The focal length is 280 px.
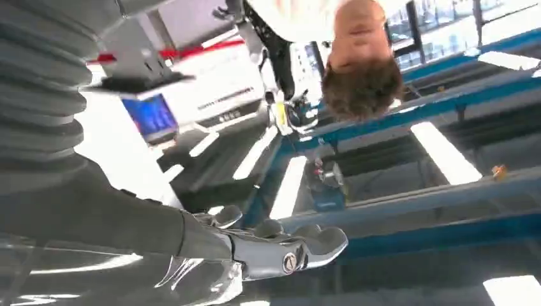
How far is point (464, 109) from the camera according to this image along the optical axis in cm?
383.5

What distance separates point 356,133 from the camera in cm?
435.3

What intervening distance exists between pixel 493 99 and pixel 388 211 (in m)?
2.731

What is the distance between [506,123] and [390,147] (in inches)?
49.20

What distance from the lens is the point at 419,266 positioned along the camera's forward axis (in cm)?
193.8

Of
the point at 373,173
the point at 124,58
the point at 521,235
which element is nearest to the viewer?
the point at 124,58

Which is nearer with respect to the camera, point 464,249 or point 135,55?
point 135,55

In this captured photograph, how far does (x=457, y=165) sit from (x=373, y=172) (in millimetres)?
1106

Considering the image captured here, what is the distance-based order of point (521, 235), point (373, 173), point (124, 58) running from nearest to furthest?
point (124, 58), point (521, 235), point (373, 173)

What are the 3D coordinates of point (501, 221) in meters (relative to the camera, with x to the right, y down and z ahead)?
(1.477, 0.427, 1.753)

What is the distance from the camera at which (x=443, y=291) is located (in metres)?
1.742

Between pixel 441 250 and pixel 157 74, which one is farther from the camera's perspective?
pixel 441 250

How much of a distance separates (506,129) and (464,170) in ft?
4.181

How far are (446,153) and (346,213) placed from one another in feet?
3.903

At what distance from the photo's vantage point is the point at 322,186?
2.367 metres

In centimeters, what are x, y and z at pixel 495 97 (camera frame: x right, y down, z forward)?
(303.9, -77.6, 369.9)

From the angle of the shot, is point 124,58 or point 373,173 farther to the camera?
point 373,173

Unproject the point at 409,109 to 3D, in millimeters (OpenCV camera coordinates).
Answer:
(2050, -676, 4056)

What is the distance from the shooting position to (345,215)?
96.61 inches

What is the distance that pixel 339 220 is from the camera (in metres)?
2.490

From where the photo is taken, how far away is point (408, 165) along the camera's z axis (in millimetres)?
3410

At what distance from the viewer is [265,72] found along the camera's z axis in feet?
5.996

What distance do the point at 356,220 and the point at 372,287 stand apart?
617 millimetres
